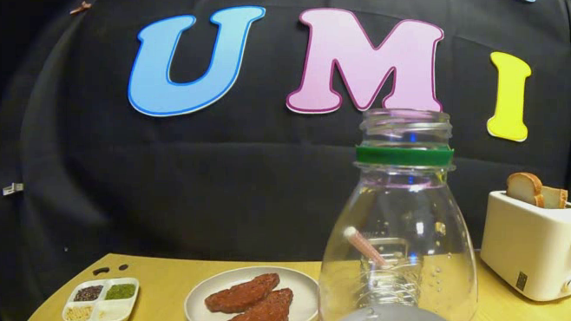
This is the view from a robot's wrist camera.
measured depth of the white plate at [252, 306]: 35.0 centimeters
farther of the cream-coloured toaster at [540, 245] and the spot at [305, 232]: the spot at [305, 232]
